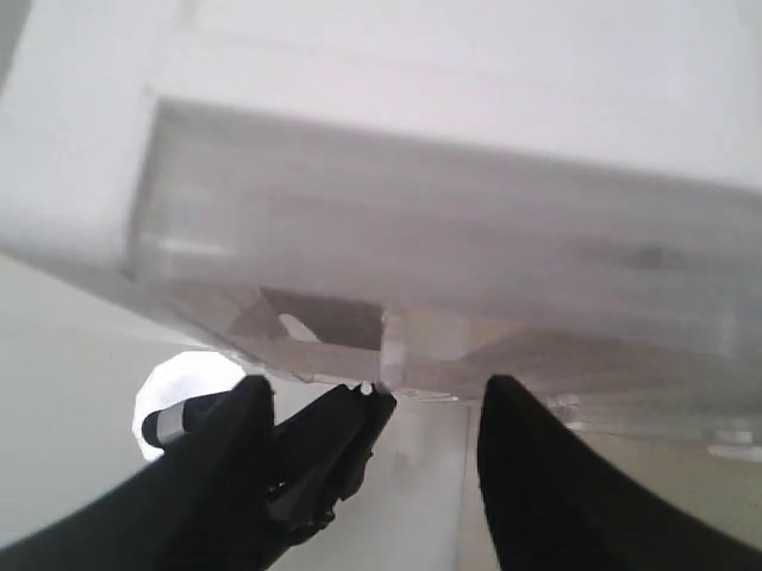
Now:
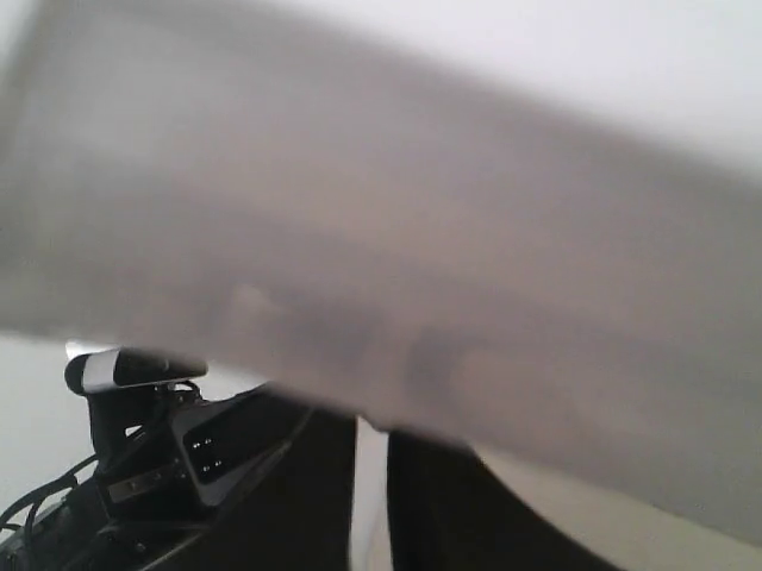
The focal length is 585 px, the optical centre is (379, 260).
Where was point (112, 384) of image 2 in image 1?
[182, 432]
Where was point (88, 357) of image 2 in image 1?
[160, 412]
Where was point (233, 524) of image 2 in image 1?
on the gripper
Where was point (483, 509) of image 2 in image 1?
on the gripper
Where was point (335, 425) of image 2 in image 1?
on the gripper
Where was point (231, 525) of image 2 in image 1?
on the gripper
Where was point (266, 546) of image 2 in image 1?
on the gripper
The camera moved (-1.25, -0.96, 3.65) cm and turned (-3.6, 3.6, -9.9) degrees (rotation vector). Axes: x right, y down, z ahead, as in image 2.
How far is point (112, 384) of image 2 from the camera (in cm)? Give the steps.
Match in image 1: (182, 432)
Lens distortion: small
Without the rotation = (182, 432) rotated by (3.6, -3.6, 9.9) degrees = (119, 357)
Disparity in y = 357 − 384 = -27 px
Pixels from centre = 357 − 260 = 97 px
Depth = (focal length × move down − pixels from centre × move ahead) / disparity = (585 × (-0.96) − 97 × 3.65) / (-27) = (-561.6 − 354.05) / (-27) = -915.65 / (-27) = 33.9 cm
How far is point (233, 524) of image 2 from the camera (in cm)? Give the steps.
Match in image 1: it moves with the camera, so can't triangulate
Estimated depth ≈ 6.8 cm
